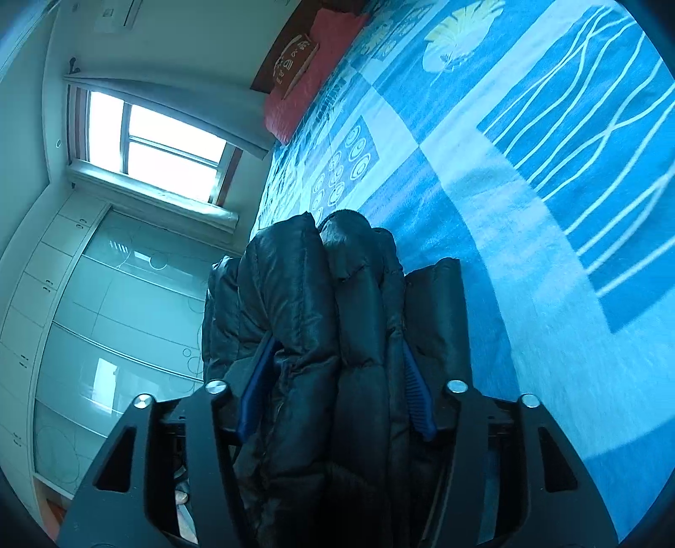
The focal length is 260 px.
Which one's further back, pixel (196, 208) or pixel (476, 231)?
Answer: pixel (196, 208)
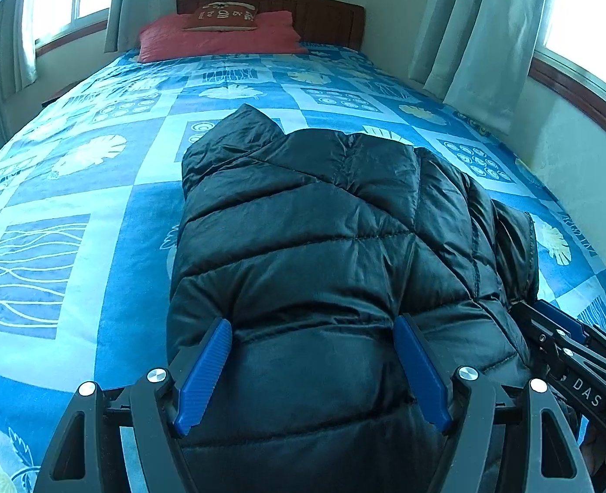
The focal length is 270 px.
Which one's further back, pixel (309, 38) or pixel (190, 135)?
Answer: pixel (309, 38)
